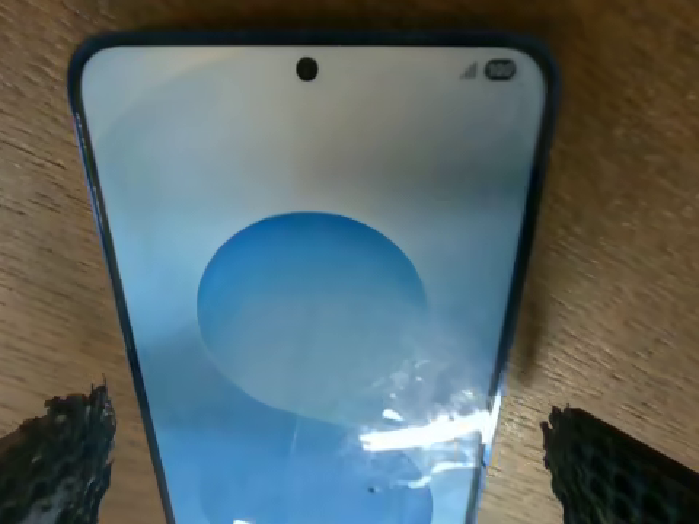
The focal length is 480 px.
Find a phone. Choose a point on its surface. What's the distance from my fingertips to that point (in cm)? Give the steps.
Where the fingertips would meet: pixel (334, 431), depth ~ 9.5 cm
Phone: pixel (316, 277), depth ~ 8.8 cm
Ahead = object depth - fingertip depth = 8.8 - 9.5 = -0.7 cm
Right of the fingertips ~ -0.3 cm
Down from the fingertips ~ -3.1 cm
Total distance = sqrt(ahead**2 + right**2 + down**2) = sqrt((-0.7)**2 + (-0.3)**2 + (-3.1)**2) = 3.2 cm
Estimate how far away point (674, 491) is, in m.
0.068
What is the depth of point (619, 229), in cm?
9.2
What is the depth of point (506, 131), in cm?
7.6
